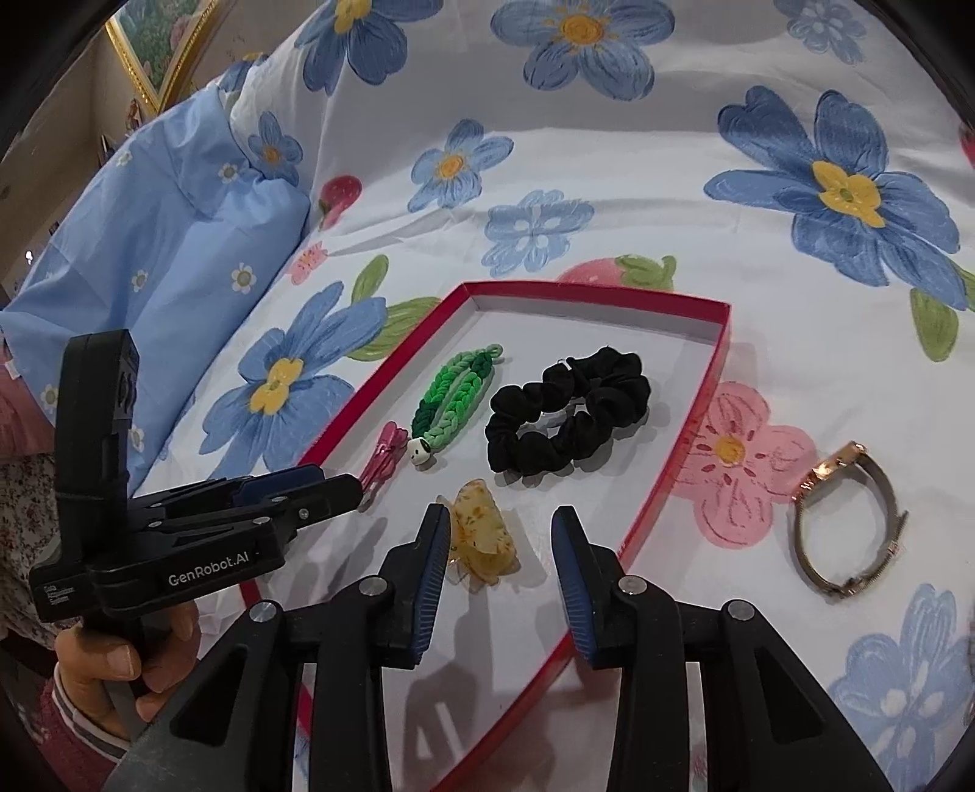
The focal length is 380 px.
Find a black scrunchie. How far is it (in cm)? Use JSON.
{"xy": [610, 381], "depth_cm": 17.4}
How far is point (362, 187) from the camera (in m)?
0.466
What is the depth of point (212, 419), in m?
0.380
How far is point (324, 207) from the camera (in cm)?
51.8
